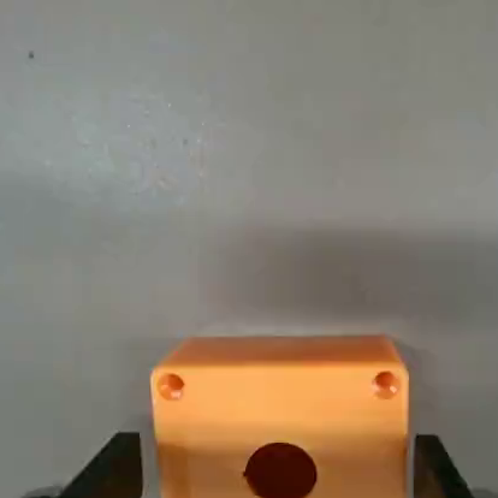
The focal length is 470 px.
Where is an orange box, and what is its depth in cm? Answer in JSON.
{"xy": [283, 431], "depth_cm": 13.6}
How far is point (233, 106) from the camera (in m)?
0.155
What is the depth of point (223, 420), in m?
0.136
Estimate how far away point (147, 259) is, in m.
0.163
